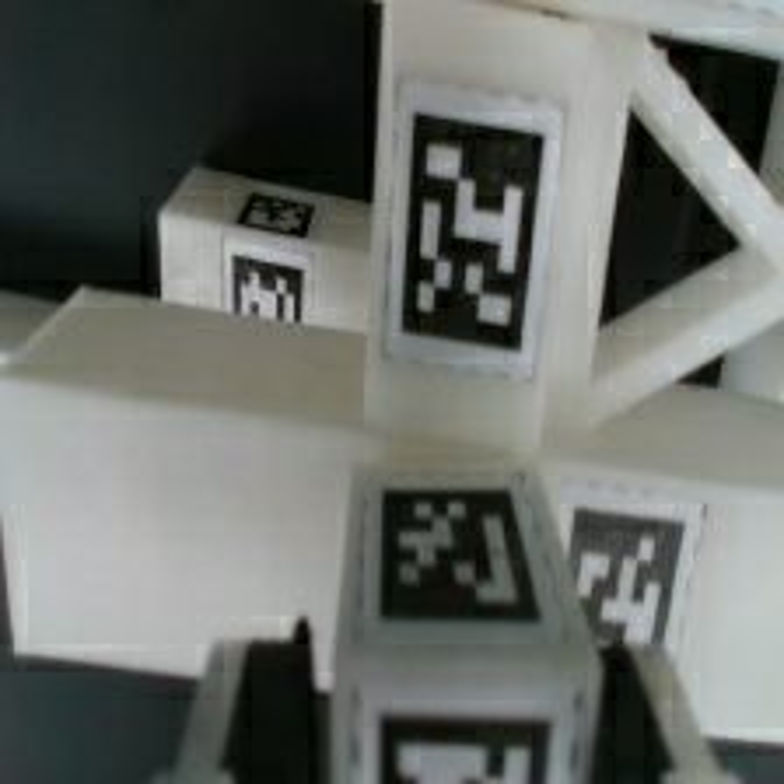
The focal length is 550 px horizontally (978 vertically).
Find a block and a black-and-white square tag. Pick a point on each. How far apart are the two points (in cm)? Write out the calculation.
Block: pixel (463, 652), depth ≈ 6.5 cm
Black-and-white square tag: pixel (474, 183), depth ≈ 8.7 cm
Gap across the image ≈ 3.6 cm
Depth gap = 8.7 − 6.5 = 2.2 cm
Total distance = √(gap across the image² + depth gap²) = √(3.6² + 2.2²) = 4.2 cm
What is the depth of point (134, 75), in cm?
17.7
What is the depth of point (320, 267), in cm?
16.0
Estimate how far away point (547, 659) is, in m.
0.061
